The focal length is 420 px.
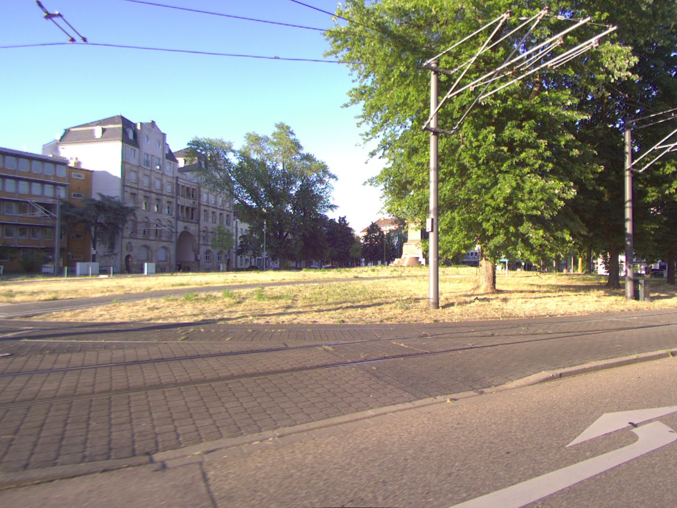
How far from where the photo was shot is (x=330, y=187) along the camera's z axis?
65054 mm

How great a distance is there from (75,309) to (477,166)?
13.3 metres

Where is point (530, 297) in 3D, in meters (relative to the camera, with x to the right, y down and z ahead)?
(6.65, 1.46, 14.14)

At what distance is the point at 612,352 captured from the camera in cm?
658

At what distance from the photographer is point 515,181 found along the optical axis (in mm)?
13475

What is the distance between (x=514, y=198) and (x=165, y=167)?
7658 centimetres

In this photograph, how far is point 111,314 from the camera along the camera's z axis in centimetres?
1064

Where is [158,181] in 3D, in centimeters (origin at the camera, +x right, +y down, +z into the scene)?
(-3226, -1250, 7635)

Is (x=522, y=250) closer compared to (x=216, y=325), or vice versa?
(x=216, y=325)

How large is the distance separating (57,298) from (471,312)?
12.8 m

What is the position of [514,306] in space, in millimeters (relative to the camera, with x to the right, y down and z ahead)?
(5318, 1508, 12318)

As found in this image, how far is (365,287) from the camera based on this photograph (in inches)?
666

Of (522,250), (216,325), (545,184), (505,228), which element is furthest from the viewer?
(505,228)

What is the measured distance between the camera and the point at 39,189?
63014 mm

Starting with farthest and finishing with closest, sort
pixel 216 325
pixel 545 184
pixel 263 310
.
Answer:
1. pixel 545 184
2. pixel 263 310
3. pixel 216 325

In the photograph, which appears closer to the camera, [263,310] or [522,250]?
[263,310]

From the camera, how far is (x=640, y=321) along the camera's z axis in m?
10.6

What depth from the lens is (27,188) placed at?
203 feet

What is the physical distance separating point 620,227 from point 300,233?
52.8 m

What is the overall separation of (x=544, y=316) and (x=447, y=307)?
269 cm

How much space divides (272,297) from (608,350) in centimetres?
981

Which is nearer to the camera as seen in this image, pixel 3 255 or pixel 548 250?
pixel 548 250

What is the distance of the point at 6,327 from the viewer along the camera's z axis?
9.04 m
